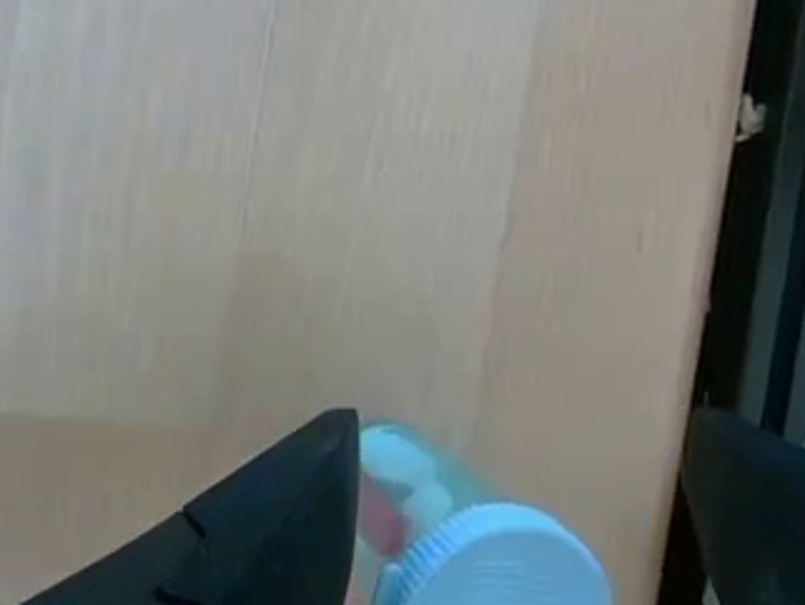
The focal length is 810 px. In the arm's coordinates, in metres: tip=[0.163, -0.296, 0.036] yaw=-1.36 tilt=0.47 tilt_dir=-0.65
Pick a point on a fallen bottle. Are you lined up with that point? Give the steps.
Fallen bottle: pixel (482, 586)
Going straight down, the gripper lands at: (414, 401)
Error right in the picture ~ -0.013 m, ignoring height (the point only appears right of the landing spot because of the viewpoint)
Error up in the picture ~ -0.010 m
Picture right, in the arm's axes = (cos(yaw), sin(yaw)) = (cos(-1.36), sin(-1.36)) = (0.209, -0.978)
Picture up, in the arm's axes = (-sin(yaw), cos(yaw)) = (0.978, 0.209)
Move = error right * picture right + error up * picture up = -0.013 * (0.209, -0.978) + (-0.010) * (0.978, 0.209) = (-0.012, 0.011) m
New position = tip + move = (0.163, -0.296) + (-0.012, 0.011) = (0.151, -0.285) m
Length of the move = sqrt((-0.012)**2 + 0.011**2) = 0.016 m
Lined up (within 0.02 m)? 0.016 < 0.02, so yes
